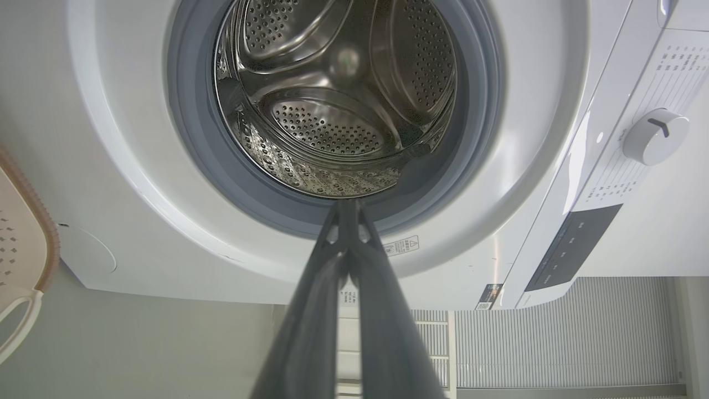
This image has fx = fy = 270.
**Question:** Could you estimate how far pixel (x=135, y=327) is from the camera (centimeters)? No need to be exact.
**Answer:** Pixel (x=135, y=327) sits about 61cm away.

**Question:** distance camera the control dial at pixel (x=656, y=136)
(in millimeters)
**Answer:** The control dial at pixel (x=656, y=136) sits about 258mm away.

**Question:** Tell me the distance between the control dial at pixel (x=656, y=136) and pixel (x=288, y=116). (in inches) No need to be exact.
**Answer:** Straight line: 26in.

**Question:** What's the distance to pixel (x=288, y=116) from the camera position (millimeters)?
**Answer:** Roughly 696mm.

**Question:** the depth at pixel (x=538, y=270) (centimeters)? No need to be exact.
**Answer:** About 39cm.

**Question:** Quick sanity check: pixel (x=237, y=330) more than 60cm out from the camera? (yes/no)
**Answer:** Yes.

